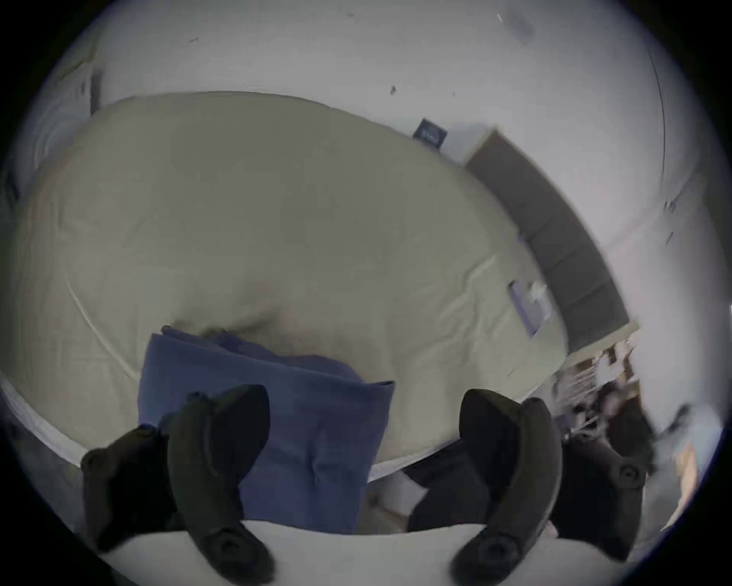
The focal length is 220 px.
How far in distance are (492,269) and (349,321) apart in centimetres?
45.5

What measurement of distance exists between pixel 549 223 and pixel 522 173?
0.298 meters

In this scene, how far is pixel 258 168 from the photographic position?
12.18 inches

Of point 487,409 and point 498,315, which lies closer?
point 487,409

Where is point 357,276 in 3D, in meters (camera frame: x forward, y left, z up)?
(0.294, 0.013, 0.024)

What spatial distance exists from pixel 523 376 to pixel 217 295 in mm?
589

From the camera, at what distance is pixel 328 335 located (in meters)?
0.237

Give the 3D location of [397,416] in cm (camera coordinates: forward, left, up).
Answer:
(23.9, -3.9, -15.2)

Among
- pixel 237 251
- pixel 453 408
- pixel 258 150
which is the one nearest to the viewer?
pixel 237 251

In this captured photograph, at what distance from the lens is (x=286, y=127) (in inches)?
17.12

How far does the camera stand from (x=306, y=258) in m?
0.270

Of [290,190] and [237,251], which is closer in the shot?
[237,251]

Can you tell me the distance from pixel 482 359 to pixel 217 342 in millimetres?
403

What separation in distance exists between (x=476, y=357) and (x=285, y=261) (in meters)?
0.345

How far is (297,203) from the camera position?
30.8 cm

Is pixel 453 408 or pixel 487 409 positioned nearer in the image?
pixel 487 409

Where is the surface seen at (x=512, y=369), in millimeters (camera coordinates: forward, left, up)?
(383, -317, -164)

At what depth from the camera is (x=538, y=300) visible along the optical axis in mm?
584

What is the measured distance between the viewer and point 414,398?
25.9 cm

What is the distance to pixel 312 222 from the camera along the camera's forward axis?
0.302m

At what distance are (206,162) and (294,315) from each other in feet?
1.069

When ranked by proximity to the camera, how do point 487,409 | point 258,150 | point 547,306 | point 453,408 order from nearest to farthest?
1. point 487,409
2. point 453,408
3. point 258,150
4. point 547,306

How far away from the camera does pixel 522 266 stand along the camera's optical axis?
2.116 ft
